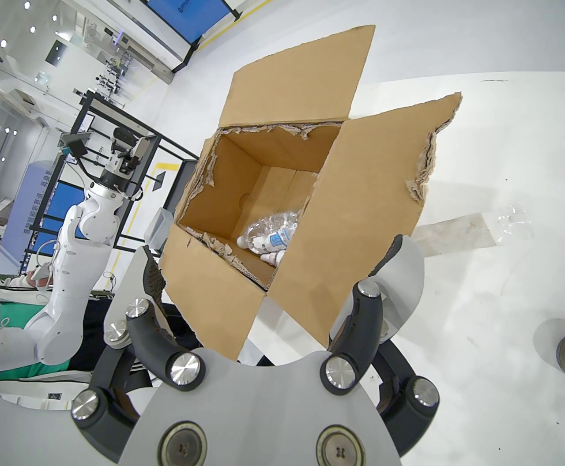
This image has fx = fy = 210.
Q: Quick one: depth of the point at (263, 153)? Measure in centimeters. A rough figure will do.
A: Around 48 centimeters.
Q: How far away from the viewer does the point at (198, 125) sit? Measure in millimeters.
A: Around 2742 millimeters.
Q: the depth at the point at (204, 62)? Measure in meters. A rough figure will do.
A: Around 3.39 meters.
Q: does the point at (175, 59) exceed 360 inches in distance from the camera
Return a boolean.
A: False
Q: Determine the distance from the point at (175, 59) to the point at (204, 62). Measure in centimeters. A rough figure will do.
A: Around 100 centimeters.
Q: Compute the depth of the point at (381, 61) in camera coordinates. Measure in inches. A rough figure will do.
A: Around 51 inches.
